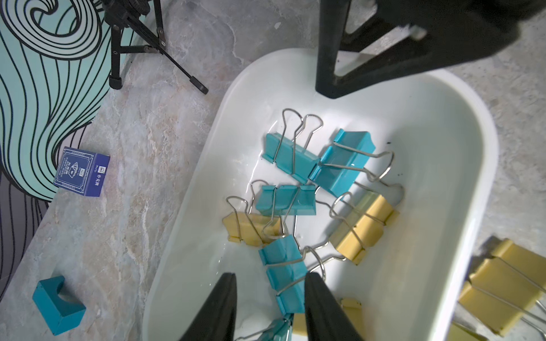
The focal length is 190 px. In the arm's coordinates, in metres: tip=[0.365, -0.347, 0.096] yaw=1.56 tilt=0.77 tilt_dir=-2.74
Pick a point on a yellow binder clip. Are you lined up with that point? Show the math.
Yellow binder clip: pixel (493, 280)
Going straight down, the gripper lands at: (300, 257)
Offset right in the picture: about 0.123 m
Offset up in the picture: about -0.008 m
Picture right, in the arm's axes = (cos(yaw), sin(yaw)) = (cos(1.56), sin(1.56)) = (0.011, 1.000)
Picture up, in the arm's axes = (-sin(yaw), cos(yaw)) = (-1.000, 0.011)
Move = offset right * picture right + offset up * picture up = 0.123 * (0.011, 1.000) + (-0.008) * (-1.000, 0.011) = (0.009, 0.123) m
New position = tip + move = (0.365, -0.347) + (0.009, 0.123) = (0.374, -0.224) m
Distance to move = sqrt(0.009^2 + 0.123^2) = 0.123 m
Lined up (within 0.02 m)? 0.123 >= 0.02, so no
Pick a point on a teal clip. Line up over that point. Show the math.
Teal clip: pixel (294, 198)
Going straight down, the gripper lands at: (300, 257)
Offset right in the picture: about -0.003 m
Offset up in the picture: about 0.046 m
Picture right, in the arm's axes = (cos(yaw), sin(yaw)) = (cos(1.56), sin(1.56)) = (0.011, 1.000)
Picture up, in the arm's axes = (-sin(yaw), cos(yaw)) = (-1.000, 0.011)
Move = offset right * picture right + offset up * picture up = -0.003 * (0.011, 1.000) + 0.046 * (-1.000, 0.011) = (-0.046, -0.002) m
New position = tip + move = (0.365, -0.347) + (-0.046, -0.002) = (0.319, -0.349) m
Distance to move = sqrt((-0.046)^2 + (-0.002)^2) = 0.046 m
Lined up to begin with (within 0.02 m)? 0.046 >= 0.02, so no
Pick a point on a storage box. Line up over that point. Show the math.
Storage box: pixel (82, 168)
Going straight down, the gripper lands at: (300, 257)
Offset right in the picture: about -0.319 m
Offset up in the picture: about 0.099 m
Picture right, in the arm's axes = (cos(yaw), sin(yaw)) = (cos(1.56), sin(1.56)) = (0.011, 1.000)
Picture up, in the arm's axes = (-sin(yaw), cos(yaw)) = (-1.000, 0.011)
Move = offset right * picture right + offset up * picture up = -0.319 * (0.011, 1.000) + 0.099 * (-1.000, 0.011) = (-0.103, -0.318) m
New position = tip + move = (0.365, -0.347) + (-0.103, -0.318) = (0.262, -0.665) m
Distance to move = sqrt((-0.103)^2 + (-0.318)^2) = 0.334 m
Lined up to begin with (within 0.02 m)? 0.334 >= 0.02, so no
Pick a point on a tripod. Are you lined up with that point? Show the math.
Tripod: pixel (122, 11)
Going straight down, the gripper lands at: (300, 257)
Offset right in the picture: about -0.177 m
Offset up in the picture: about 0.242 m
Picture right, in the arm's axes = (cos(yaw), sin(yaw)) = (cos(1.56), sin(1.56)) = (0.011, 1.000)
Picture up, in the arm's axes = (-sin(yaw), cos(yaw)) = (-1.000, 0.011)
Move = offset right * picture right + offset up * picture up = -0.177 * (0.011, 1.000) + 0.242 * (-1.000, 0.011) = (-0.244, -0.174) m
New position = tip + move = (0.365, -0.347) + (-0.244, -0.174) = (0.121, -0.521) m
Distance to move = sqrt((-0.244)^2 + (-0.174)^2) = 0.300 m
Lined up (within 0.02 m)? 0.300 >= 0.02, so no
